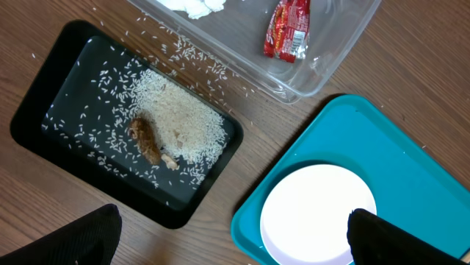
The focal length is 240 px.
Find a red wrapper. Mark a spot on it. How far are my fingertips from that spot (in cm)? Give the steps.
Where the fingertips would meet: at (234, 218), depth: about 9.5 cm
Red wrapper: at (289, 24), depth: about 31.9 cm
Forward = object depth - fingertip depth = 31.9 - 9.5 = 22.4 cm
Right of the fingertips: about 7.2 cm
Down from the fingertips: about -18.0 cm
Total distance = sqrt(forward^2 + right^2 + down^2) = sqrt(22.4^2 + 7.2^2 + (-18.0)^2) = 29.6 cm
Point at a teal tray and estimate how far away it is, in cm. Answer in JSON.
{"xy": [351, 139], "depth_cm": 37.8}
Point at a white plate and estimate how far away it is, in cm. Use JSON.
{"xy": [312, 201], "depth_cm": 38.7}
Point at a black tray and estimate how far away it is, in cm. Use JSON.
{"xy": [62, 91], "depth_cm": 34.0}
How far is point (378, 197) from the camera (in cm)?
39.7
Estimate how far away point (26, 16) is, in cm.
32.2
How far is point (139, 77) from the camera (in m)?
0.341
